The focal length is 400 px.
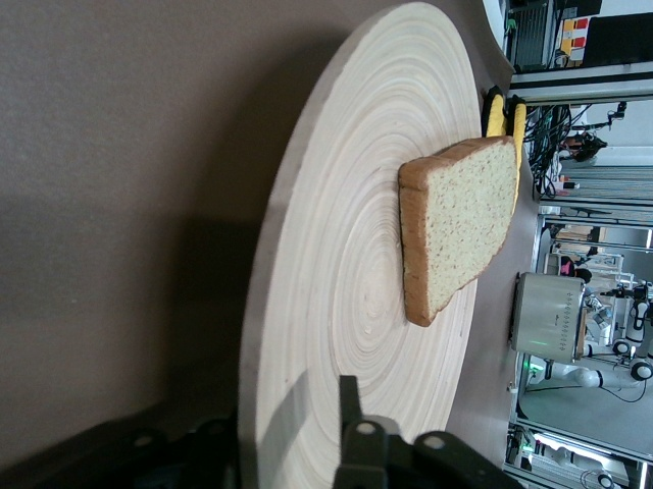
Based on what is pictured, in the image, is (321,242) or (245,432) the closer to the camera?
(245,432)

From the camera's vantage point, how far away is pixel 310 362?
173 mm

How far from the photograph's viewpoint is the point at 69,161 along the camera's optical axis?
99mm

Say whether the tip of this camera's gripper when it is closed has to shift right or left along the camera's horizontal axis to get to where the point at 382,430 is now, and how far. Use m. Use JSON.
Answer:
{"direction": "right", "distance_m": 0.026}

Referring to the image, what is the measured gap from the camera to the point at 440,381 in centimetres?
33.0

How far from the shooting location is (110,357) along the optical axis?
0.114 metres

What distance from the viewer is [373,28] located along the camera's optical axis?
138mm

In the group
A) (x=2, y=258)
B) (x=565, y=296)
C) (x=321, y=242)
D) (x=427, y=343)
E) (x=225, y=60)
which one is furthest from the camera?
(x=565, y=296)

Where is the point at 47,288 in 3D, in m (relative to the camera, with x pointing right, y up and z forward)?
(-0.071, -0.010, 0.098)

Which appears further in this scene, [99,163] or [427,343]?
[427,343]

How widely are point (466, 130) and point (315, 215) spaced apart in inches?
7.53

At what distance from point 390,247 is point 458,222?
0.060 metres

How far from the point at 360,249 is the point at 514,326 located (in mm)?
1122

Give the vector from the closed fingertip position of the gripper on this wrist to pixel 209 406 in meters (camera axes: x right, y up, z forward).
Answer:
(-0.036, 0.002, -0.013)

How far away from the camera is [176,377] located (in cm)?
13.5

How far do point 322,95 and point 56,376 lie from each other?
0.352 ft

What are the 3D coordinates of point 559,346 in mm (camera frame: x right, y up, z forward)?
(633, -270, 1080)

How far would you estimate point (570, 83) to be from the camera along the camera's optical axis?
61.8 cm

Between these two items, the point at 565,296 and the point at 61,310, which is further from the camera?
the point at 565,296

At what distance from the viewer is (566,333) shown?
3.519ft

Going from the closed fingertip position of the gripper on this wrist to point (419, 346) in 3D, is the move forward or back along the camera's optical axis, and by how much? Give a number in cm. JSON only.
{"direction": "forward", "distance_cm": 14.4}

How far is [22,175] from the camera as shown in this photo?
0.091 meters

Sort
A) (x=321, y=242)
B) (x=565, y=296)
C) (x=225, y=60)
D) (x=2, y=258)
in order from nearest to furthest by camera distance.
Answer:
1. (x=2, y=258)
2. (x=225, y=60)
3. (x=321, y=242)
4. (x=565, y=296)

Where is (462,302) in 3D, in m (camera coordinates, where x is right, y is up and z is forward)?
(0.118, -0.047, 0.351)

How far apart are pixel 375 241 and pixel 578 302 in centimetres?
106.8

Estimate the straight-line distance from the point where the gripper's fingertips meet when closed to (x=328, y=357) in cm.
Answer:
3.0

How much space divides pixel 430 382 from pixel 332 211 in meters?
0.213
